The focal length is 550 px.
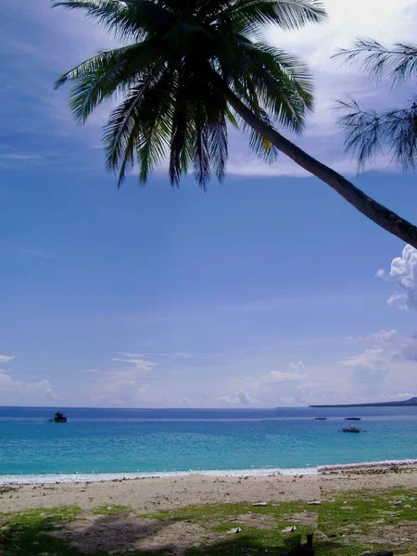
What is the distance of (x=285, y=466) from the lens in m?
27.9

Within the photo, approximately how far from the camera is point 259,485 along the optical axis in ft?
50.2

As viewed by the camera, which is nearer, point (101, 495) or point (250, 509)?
point (250, 509)

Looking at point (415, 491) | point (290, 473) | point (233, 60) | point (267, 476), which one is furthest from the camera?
point (290, 473)

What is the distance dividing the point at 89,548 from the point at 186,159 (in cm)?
885

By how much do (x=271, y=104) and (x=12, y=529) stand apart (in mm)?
9345

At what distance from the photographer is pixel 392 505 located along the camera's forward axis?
1060 centimetres

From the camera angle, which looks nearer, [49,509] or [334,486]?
[49,509]

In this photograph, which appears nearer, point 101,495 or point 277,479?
point 101,495

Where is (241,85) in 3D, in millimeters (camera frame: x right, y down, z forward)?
(668, -3906, 11125)

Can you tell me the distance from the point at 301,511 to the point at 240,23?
9.83 metres

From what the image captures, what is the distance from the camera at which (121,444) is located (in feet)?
156

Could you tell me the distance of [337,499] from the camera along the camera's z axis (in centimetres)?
1191

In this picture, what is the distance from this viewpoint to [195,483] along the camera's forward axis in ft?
53.6

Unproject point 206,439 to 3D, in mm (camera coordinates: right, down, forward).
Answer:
(-231, 16120, 54594)

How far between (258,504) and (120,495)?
4.19 m

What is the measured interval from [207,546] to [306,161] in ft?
19.8

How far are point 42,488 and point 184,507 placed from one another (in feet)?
22.9

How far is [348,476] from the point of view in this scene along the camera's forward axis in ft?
56.5

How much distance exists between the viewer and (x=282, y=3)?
11016 millimetres

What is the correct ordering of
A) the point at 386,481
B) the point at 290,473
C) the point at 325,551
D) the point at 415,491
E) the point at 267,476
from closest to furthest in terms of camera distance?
1. the point at 325,551
2. the point at 415,491
3. the point at 386,481
4. the point at 267,476
5. the point at 290,473

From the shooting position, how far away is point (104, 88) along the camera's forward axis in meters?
10.7

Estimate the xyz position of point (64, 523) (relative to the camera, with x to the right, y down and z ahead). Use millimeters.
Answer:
(-2576, 4381, 9789)
